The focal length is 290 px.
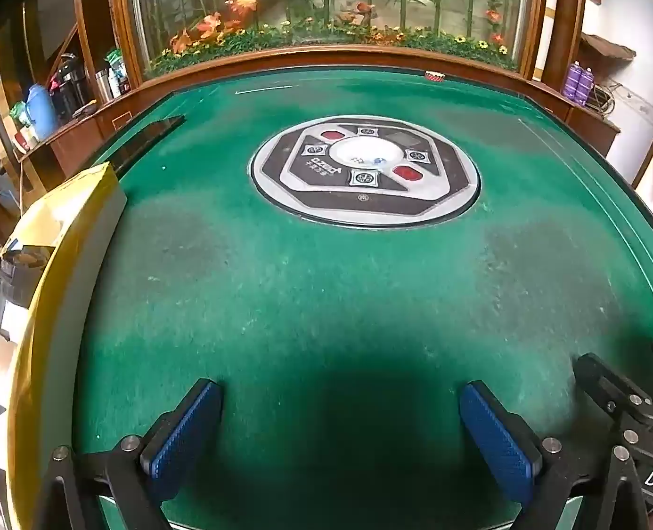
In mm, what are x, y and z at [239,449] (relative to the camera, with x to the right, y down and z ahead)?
(-36, 73, 95)

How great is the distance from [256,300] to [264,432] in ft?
0.214

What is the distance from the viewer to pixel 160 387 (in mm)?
112

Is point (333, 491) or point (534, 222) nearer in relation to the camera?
point (333, 491)

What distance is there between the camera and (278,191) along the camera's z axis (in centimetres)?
20.3

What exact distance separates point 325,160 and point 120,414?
22.5 centimetres

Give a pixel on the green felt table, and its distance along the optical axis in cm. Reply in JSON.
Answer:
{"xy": [344, 302], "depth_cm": 13.9}

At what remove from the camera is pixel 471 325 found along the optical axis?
0.417 ft

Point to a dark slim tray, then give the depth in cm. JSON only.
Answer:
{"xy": [149, 138], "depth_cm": 30.2}

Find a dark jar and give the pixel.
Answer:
[21,274]

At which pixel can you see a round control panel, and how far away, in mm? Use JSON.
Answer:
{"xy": [366, 168], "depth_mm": 218}

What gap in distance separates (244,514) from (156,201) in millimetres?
231

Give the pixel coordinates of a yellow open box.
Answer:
(57, 274)

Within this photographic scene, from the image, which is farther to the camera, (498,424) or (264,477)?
(264,477)

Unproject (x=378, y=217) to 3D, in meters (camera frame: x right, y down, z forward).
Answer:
(0.032, -0.030, 0.179)

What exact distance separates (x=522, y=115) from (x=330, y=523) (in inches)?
22.79

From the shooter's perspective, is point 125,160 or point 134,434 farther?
point 125,160

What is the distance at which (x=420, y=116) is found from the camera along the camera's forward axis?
0.999 ft

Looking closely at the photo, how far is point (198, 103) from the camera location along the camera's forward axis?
408 millimetres

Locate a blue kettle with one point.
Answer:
(40,110)

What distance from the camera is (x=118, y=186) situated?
0.663 feet

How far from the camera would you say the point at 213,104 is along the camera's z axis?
0.386m

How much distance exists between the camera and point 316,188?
0.203 m
